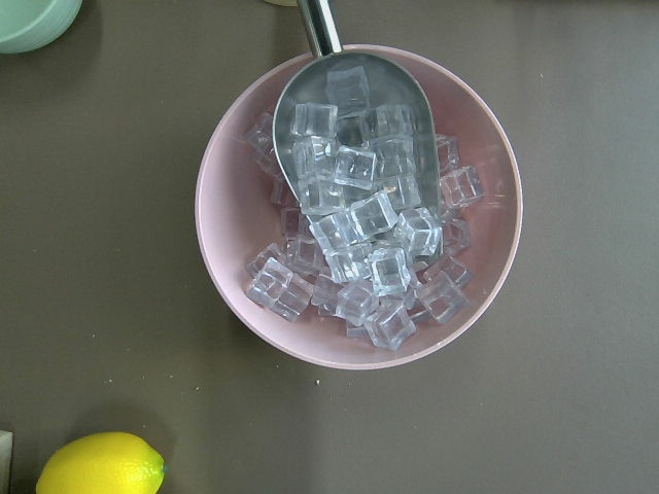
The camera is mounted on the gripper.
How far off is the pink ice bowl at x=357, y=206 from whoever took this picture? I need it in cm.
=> 29.8 centimetres
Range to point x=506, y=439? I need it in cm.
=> 37.2 centimetres
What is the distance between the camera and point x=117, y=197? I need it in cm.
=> 39.9 centimetres
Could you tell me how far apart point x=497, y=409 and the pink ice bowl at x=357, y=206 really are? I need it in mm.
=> 205 millimetres
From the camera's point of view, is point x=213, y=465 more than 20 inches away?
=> no
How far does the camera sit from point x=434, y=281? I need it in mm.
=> 307 millimetres
